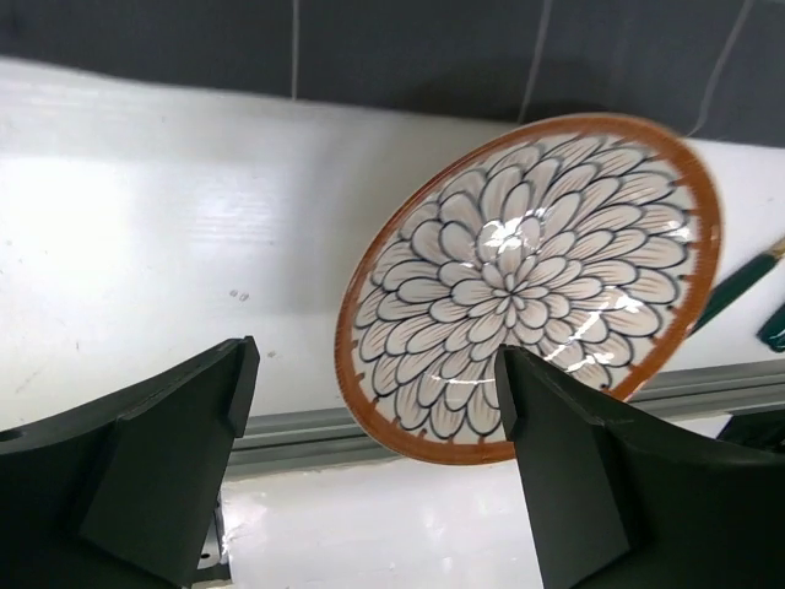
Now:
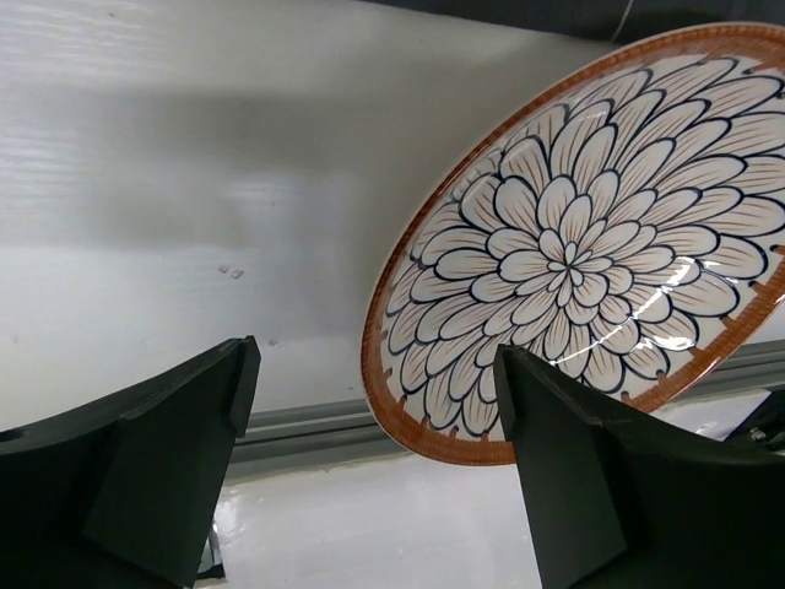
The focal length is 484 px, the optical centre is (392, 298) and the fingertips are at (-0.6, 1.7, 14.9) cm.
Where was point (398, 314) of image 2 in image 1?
[367, 328]
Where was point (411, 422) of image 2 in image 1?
[383, 421]
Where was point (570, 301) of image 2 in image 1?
[517, 323]
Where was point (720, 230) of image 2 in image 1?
[636, 263]
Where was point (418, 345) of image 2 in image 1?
[388, 357]
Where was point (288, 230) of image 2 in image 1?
[283, 263]
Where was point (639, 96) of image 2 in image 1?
[541, 161]
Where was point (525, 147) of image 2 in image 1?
[457, 199]
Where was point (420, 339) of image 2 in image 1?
[389, 351]
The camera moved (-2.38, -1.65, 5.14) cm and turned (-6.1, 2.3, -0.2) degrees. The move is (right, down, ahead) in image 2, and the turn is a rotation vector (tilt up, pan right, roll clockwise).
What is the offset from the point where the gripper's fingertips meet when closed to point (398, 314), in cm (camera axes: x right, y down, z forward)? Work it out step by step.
Match in image 1: (367, 328)
Lens distortion: small
Without the rotation = (367, 328) rotated by (6.1, -2.3, 0.2) degrees = (347, 276)
Shift in x = 347 − 398 = -51 px
Pixels from centre = 347 − 392 = -45 px
Depth = (focal length × move right − pixels from centre × move ahead) ÷ shift = (484 × (-2.38) − (-45) × 5.14) ÷ (-51) = (-1151.92 − (-231.3)) ÷ (-51) = -920.62 ÷ (-51) = 18.1 cm
Right of the camera = (x − centre x) × depth ÷ focal length = (398 − 392) × 18.1 ÷ 484 = 0.2 cm
Down from the camera = (y − centre y) × depth ÷ focal length = (314 − 298) × 18.1 ÷ 484 = 0.6 cm
From the fingertips = (right, down, depth) − fingertips = (0.2, 0.6, 18.1) − (-0.6, 1.7, 14.9) = (0.8, -1.1, 3.2) cm
Would closing now pinch that exact spot? no
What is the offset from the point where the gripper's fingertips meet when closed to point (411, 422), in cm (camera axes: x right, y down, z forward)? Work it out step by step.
Match in image 1: (383, 421)
Lens distortion: small
Without the rotation = (383, 421) rotated by (6.1, -2.3, 0.2) degrees = (364, 367)
Shift in y = 367 − 422 = -55 px
Pixels from centre = 367 − 298 = 69 px
Depth = (focal length × move down − pixels from centre × move ahead) ÷ shift = (484 × (-1.65) − 69 × 5.14) ÷ (-55) = (-798.6 − 354.66) ÷ (-55) = -1153.26 ÷ (-55) = 21.0 cm
Right of the camera = (x − centre x) × depth ÷ focal length = (411 − 392) × 21.0 ÷ 484 = 0.8 cm
Down from the camera = (y − centre y) × depth ÷ focal length = (422 − 298) × 21.0 ÷ 484 = 5.4 cm
From the fingertips = (right, down, depth) − fingertips = (0.8, 5.4, 21.0) − (-0.6, 1.7, 14.9) = (1.4, 3.7, 6.1) cm
Would closing now pinch that exact spot? no
